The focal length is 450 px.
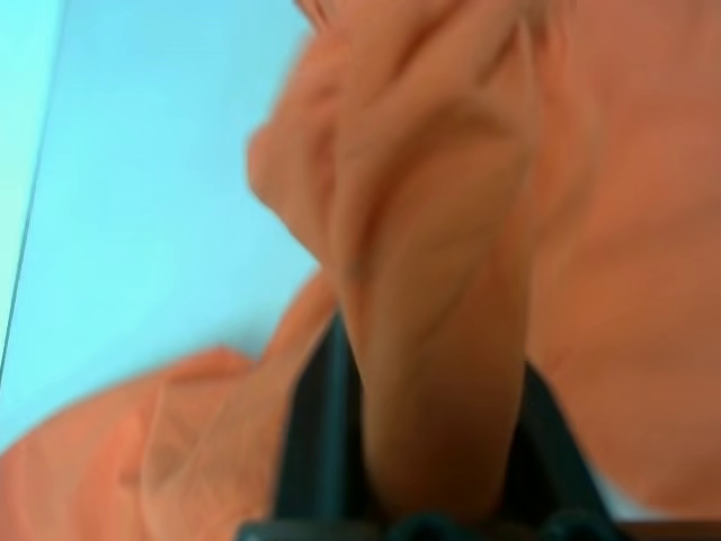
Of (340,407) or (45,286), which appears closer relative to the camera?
(340,407)

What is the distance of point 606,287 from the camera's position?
0.159 metres

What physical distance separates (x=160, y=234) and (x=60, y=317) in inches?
2.80

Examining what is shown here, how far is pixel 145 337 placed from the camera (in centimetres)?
22.6

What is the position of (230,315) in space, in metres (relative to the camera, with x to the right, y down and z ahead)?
(-0.062, 0.022, 0.217)

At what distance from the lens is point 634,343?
155 mm

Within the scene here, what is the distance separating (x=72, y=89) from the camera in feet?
1.032

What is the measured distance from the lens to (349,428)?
0.058 meters

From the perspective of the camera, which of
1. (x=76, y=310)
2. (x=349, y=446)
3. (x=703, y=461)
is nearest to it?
(x=349, y=446)

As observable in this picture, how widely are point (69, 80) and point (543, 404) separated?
0.379m

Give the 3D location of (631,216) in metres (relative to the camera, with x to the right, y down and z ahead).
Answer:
(0.100, -0.019, 0.162)

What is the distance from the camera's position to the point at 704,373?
0.149m

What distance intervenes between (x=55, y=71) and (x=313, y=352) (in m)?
0.364

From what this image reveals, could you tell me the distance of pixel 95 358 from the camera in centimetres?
22.8

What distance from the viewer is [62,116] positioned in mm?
307

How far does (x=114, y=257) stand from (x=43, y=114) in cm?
13.7

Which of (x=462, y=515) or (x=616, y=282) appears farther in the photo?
(x=616, y=282)

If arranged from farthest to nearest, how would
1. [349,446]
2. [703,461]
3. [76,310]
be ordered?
[76,310] > [703,461] > [349,446]

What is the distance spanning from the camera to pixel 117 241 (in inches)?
10.13

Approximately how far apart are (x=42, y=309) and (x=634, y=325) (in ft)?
0.962

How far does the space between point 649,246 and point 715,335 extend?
1.44 inches

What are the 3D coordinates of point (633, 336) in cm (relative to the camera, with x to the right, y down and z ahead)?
(9.7, 2.4, 15.5)

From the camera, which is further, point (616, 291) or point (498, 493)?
point (616, 291)
